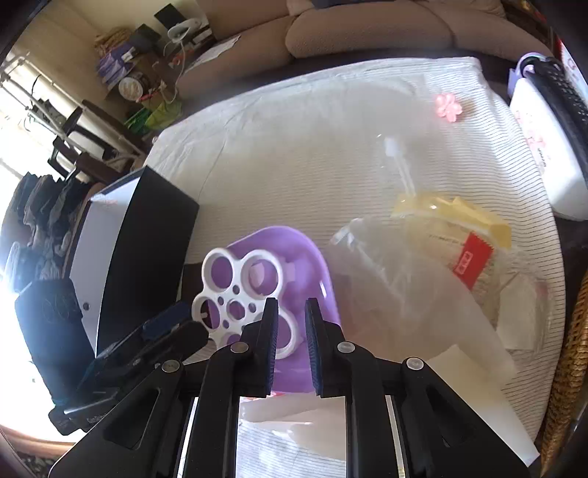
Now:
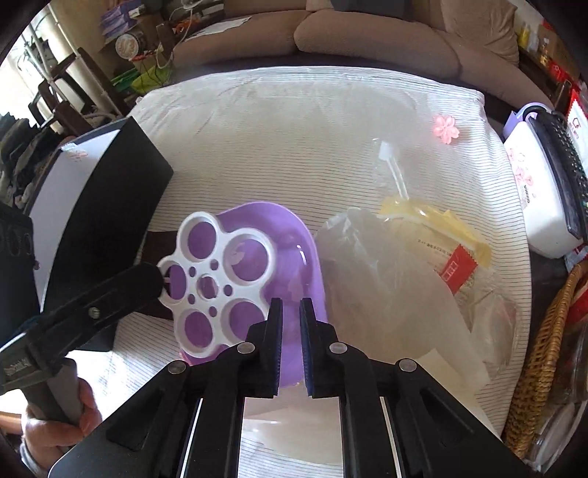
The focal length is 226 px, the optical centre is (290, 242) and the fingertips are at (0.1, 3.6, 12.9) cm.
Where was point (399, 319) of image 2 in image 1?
[415, 320]
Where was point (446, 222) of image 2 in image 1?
[456, 210]
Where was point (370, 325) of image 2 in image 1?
[390, 328]
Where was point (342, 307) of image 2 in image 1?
[361, 314]
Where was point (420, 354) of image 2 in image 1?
[440, 351]
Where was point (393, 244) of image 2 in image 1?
[397, 248]
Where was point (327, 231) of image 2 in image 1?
[335, 247]
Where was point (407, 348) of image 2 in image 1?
[428, 347]
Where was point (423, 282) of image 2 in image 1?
[433, 281]
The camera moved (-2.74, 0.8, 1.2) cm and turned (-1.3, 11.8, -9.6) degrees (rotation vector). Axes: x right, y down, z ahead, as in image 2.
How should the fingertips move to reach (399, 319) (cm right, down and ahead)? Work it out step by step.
Same point in image 1: (415, 320)
Lens distortion: significant, but it mostly cancels in the depth
Corrected for the turn = (415, 320) rotated by (1.3, -11.8, 9.6) degrees = (347, 323)
Disparity in x = 347 - 399 = -52 px
Pixels from centre = 347 - 290 = 57 px
Depth = (focal length * move right - pixels from centre * move ahead) / disparity = (226 * (-2.74) - 57 * 1.2) / (-52) = (-619.24 - 68.4) / (-52) = -687.64 / (-52) = 13.2 cm
Right of the camera ~ 7.3 cm
Down from the camera ~ 5.2 cm
Offset = (right, down, depth) - fingertips = (7.3, 5.2, 13.2) - (0.1, 3.6, 12.9) = (7.2, 1.6, 0.3) cm
Would the fingertips close on that exact spot? no
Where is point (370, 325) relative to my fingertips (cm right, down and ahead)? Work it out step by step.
Same point in image 1: (390, 328)
Lens distortion: significant, but it mostly cancels in the depth
Corrected for the turn = (390, 328) rotated by (1.3, -11.8, 9.6) degrees = (324, 328)
Disparity in x = 324 - 370 = -46 px
Pixels from centre = 324 - 290 = 34 px
Depth = (focal length * move right - pixels from centre * move ahead) / disparity = (226 * (-2.74) - 34 * 1.2) / (-46) = (-619.24 - 40.8) / (-46) = -660.04 / (-46) = 14.3 cm
Right of the camera ~ 5.6 cm
Down from the camera ~ 5.8 cm
Offset = (right, down, depth) - fingertips = (5.6, 5.8, 14.3) - (0.1, 3.6, 12.9) = (5.5, 2.2, 1.4) cm
Would the fingertips close on that exact spot? no
